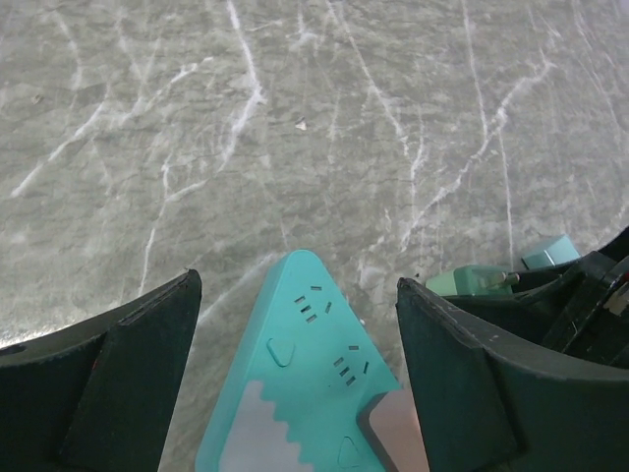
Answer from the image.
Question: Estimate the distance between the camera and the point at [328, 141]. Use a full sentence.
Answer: Looking through the camera, the point at [328, 141] is about 312 millimetres away.

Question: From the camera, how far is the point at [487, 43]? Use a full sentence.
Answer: From the lens, the point at [487, 43] is about 437 millimetres away.

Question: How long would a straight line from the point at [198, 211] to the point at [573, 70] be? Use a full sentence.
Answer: Measured point to point, the point at [198, 211] and the point at [573, 70] are 510 millimetres apart.

